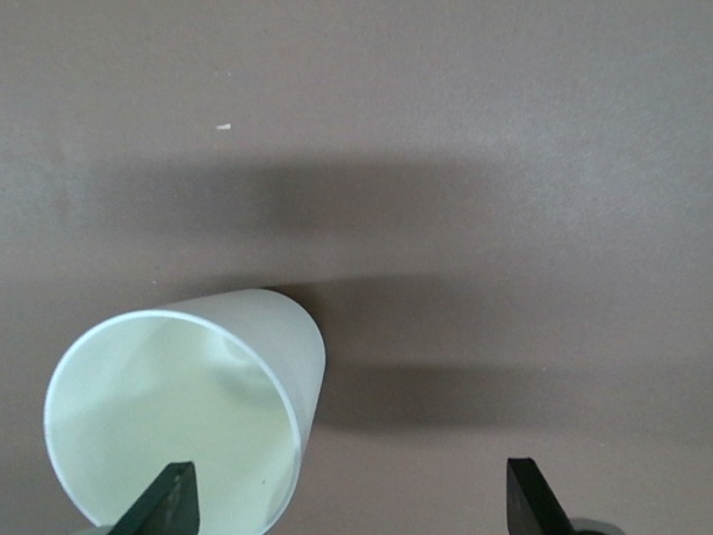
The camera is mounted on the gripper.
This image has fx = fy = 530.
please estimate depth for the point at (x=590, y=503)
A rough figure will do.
The camera is separated from the point at (x=590, y=503) by 21 centimetres.
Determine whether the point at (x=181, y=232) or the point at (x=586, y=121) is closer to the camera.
Between the point at (x=181, y=232) and the point at (x=586, y=121), the one closer to the camera is the point at (x=586, y=121).
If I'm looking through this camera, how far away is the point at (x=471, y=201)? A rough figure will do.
Along the camera's viewing axis, the point at (x=471, y=201) is 20 centimetres out.
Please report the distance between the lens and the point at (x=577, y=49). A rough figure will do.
Relative to the camera, the point at (x=577, y=49) sits at a depth of 19 centimetres.
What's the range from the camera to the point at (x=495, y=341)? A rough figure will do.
The distance from the camera to the point at (x=495, y=341) is 21 centimetres.
